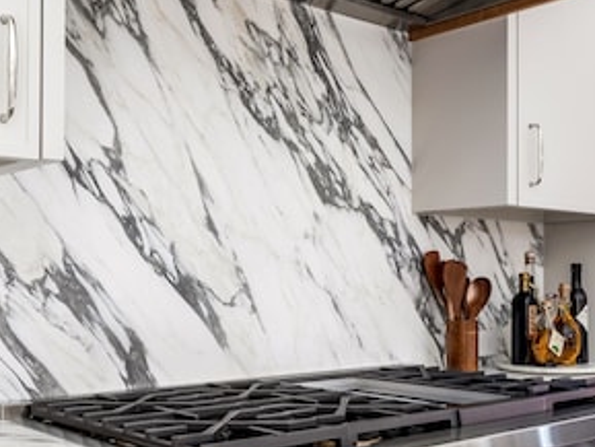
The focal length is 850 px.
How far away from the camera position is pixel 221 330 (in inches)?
73.7

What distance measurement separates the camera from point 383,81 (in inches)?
92.2

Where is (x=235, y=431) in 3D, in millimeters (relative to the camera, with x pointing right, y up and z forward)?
(-89, -299, 1198)

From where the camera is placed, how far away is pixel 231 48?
1.97 meters

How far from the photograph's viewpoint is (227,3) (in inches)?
77.5

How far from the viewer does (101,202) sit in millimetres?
1702

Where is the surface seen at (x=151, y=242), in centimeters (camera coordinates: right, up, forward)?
(-31, -4, 177)

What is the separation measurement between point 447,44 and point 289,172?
61cm

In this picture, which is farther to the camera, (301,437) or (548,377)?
(548,377)

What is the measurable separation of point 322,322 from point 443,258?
537 mm

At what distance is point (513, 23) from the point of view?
2.20 metres

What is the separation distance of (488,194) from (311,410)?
3.32 ft

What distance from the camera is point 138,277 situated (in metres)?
1.74

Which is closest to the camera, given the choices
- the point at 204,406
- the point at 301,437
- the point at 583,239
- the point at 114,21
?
the point at 301,437

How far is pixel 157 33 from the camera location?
1824mm

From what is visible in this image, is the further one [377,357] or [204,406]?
[377,357]

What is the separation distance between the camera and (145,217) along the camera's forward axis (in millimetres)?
1769

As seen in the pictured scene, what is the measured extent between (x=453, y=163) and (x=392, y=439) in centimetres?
112

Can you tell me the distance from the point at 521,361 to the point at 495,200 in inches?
20.2

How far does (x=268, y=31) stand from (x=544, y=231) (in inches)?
49.6

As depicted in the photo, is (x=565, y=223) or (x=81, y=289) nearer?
(x=81, y=289)

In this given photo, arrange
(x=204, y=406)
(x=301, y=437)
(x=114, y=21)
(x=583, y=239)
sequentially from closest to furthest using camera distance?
1. (x=301, y=437)
2. (x=204, y=406)
3. (x=114, y=21)
4. (x=583, y=239)

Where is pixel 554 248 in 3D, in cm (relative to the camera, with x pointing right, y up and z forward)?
(82, -8, 278)
